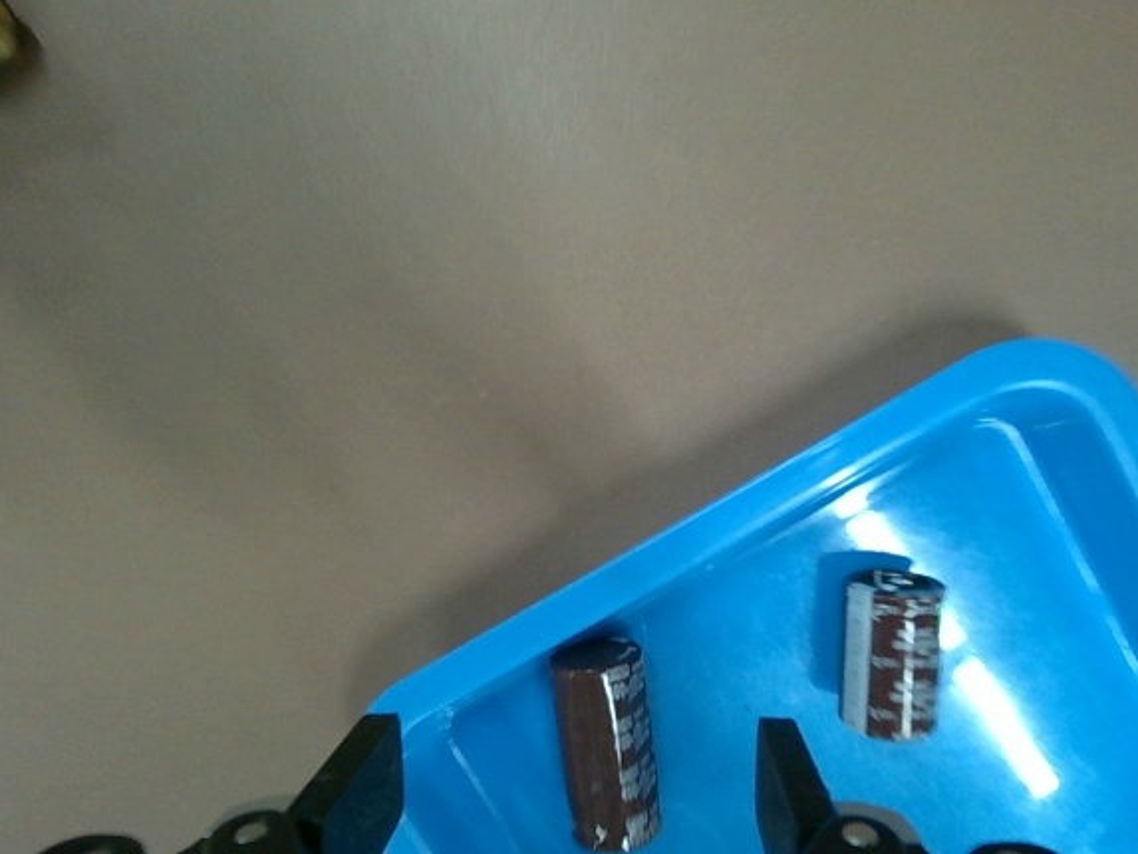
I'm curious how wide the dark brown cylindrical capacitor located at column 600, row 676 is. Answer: about 2.8 cm
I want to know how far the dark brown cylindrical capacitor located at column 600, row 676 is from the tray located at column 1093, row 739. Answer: about 16.9 cm
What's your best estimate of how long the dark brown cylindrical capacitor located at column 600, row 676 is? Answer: about 6.5 cm
